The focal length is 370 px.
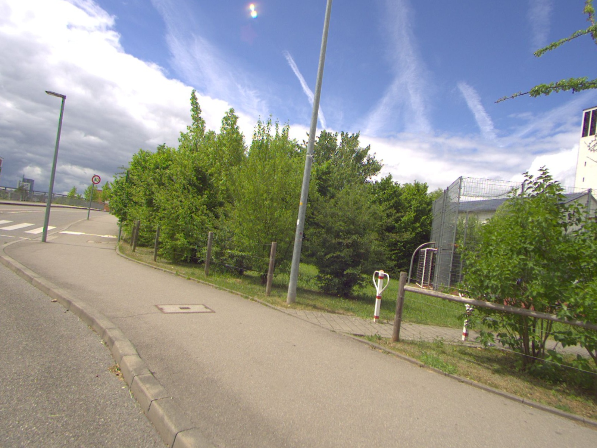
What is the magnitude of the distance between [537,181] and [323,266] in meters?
5.07

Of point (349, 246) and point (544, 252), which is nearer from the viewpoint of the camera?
point (544, 252)

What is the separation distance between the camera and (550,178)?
461 cm

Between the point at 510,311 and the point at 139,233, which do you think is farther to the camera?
the point at 139,233

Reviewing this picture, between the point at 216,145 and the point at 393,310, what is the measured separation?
15200 mm

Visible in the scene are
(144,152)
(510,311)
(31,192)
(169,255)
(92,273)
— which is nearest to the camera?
(510,311)

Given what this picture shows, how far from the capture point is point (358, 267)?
29.1 ft

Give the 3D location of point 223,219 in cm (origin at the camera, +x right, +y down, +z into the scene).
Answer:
(-212, -13, 1060)

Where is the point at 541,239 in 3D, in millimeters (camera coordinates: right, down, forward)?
(2857, 175, 4221)

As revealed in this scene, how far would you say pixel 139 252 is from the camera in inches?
515

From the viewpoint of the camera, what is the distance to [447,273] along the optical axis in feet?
53.2

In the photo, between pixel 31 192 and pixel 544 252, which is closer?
pixel 544 252

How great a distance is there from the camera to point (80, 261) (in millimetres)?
9469

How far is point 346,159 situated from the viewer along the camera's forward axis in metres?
29.2

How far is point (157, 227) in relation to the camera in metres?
10.9

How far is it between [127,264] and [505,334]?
370 inches

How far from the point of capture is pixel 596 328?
3743 millimetres

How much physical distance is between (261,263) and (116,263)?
4323 mm

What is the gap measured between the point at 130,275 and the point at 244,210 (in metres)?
2.91

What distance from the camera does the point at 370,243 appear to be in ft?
27.6

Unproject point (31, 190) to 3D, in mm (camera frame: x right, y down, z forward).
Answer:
(-28767, -3391, 41016)

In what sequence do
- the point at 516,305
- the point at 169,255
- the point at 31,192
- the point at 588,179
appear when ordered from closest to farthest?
1. the point at 516,305
2. the point at 169,255
3. the point at 31,192
4. the point at 588,179

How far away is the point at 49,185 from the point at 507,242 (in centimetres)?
1417
